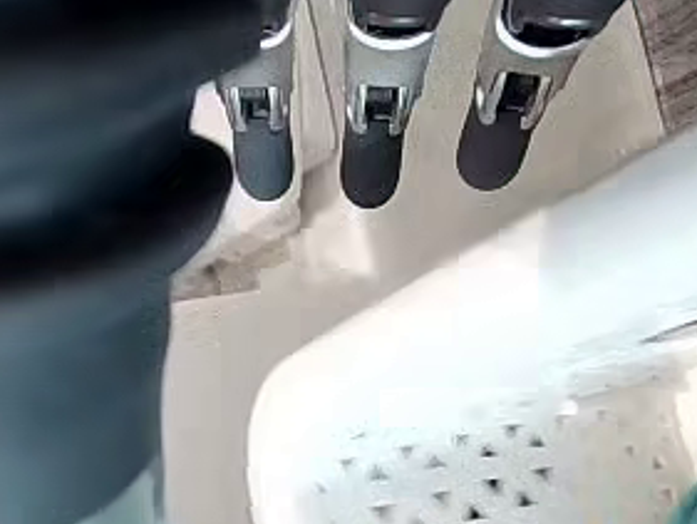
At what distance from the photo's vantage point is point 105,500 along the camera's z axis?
0.067m

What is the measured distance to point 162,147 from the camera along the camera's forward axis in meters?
0.058

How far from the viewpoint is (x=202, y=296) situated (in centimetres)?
35.9

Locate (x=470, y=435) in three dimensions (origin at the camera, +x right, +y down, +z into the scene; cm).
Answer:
(4.0, 5.7, 24.8)

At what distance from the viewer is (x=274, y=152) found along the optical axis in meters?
0.149

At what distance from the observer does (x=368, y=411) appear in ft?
0.682

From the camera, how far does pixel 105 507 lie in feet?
0.222

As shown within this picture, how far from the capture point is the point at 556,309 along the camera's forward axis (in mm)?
145

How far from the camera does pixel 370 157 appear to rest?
17.6cm

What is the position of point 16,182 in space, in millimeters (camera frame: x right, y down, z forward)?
(-22, -5, 49)

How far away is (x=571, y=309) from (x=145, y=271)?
0.101m

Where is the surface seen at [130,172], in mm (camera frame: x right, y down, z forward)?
(-16, -7, 56)

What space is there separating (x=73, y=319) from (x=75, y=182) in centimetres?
1.1

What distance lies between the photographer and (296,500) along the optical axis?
21.5 cm

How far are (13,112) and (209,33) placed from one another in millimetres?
17
